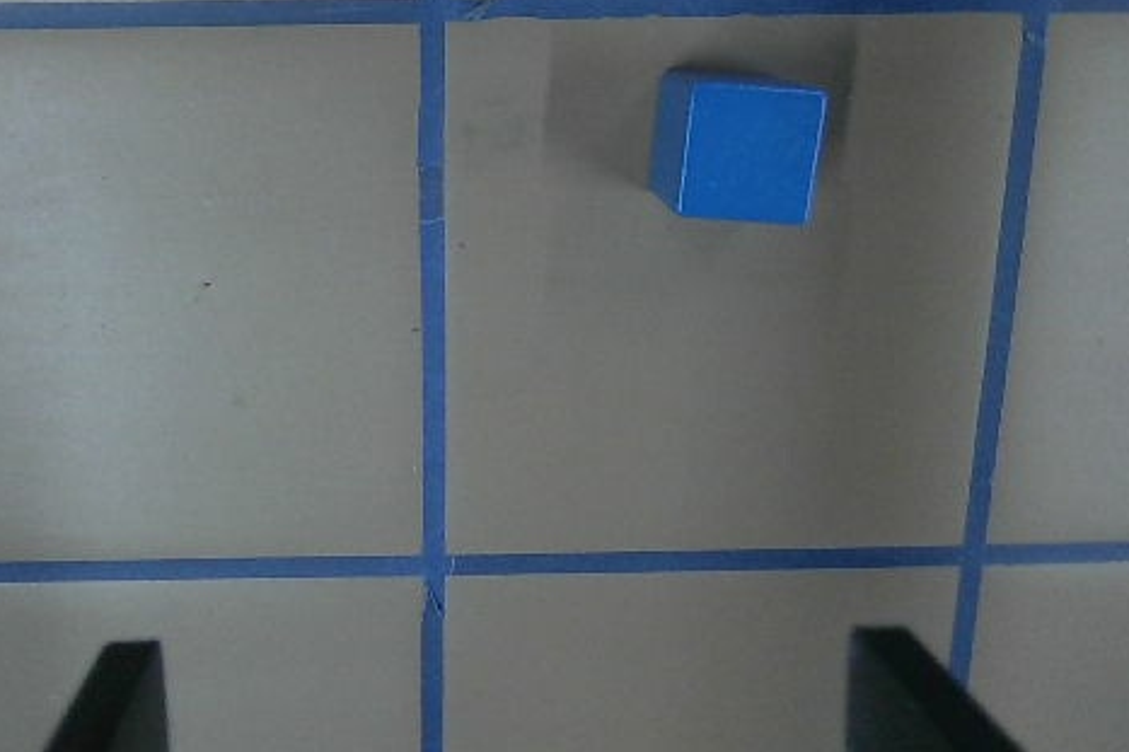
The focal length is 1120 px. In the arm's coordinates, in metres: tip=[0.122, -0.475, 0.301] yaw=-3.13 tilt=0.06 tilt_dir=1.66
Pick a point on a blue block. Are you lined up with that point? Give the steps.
Blue block: at (736, 143)
Going straight down, the gripper lands at: (442, 265)
Offset right in the picture ≈ 0.105 m
Offset up in the picture ≈ 0.052 m
Picture right, in the arm's axes = (cos(yaw), sin(yaw)) = (cos(-3.13), sin(-3.13)) = (-1.000, -0.012)
Picture up, in the arm's axes = (-sin(yaw), cos(yaw)) = (0.012, -1.000)
Move = offset right * picture right + offset up * picture up = 0.105 * (-1.000, -0.012) + 0.052 * (0.012, -1.000) = (-0.104, -0.053) m
New position = tip + move = (0.122, -0.475) + (-0.104, -0.053) = (0.018, -0.528) m
Distance to move = sqrt((-0.104)^2 + (-0.053)^2) = 0.117 m
Lined up (within 0.02 m)? 0.117 >= 0.02, so no
